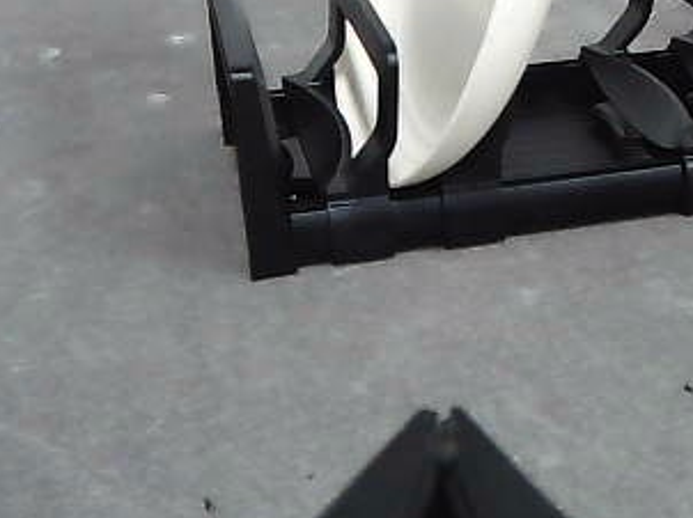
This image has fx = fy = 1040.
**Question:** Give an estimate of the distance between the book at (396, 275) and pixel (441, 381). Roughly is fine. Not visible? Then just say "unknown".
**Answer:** unknown

